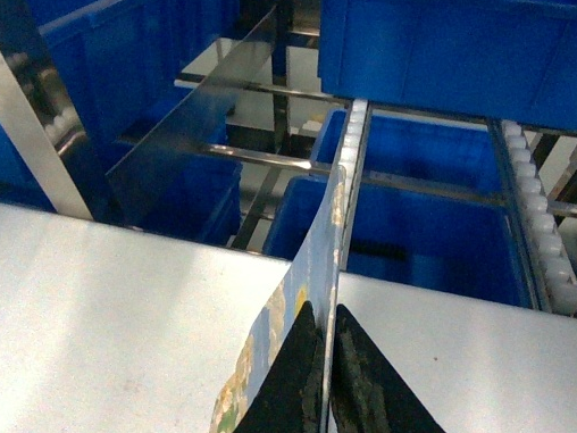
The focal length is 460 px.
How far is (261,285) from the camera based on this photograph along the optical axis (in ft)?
1.18

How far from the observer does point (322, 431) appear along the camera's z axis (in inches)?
3.02

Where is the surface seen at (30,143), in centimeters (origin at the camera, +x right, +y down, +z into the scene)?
(-19.4, -5.5, 33.9)

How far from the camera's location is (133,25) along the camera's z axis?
1.840 feet

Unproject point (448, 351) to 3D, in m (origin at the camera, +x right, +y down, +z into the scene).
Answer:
(0.114, 0.096, 0.324)

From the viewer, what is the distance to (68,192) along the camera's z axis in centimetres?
37.9

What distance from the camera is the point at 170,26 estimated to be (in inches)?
26.23

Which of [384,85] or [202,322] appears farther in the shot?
[384,85]

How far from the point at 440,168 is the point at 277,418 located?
1163mm

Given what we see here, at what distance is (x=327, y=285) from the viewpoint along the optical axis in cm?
9.8

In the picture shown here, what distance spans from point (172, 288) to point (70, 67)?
10.43 inches

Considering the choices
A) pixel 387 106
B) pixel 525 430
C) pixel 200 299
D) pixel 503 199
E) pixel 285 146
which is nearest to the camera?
pixel 525 430

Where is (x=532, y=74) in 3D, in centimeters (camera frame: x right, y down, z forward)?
(33.2, -19.3, 61.5)

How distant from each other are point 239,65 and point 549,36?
0.45 metres

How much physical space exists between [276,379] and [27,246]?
0.38 m

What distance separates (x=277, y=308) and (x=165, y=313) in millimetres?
219

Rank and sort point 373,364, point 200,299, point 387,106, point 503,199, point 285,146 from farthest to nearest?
point 285,146
point 387,106
point 503,199
point 200,299
point 373,364

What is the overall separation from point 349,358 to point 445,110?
682mm

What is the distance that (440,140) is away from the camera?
1.11m

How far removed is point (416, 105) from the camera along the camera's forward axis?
69.1cm

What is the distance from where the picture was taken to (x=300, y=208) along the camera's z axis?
36.76 inches

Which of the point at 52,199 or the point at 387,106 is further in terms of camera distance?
the point at 387,106
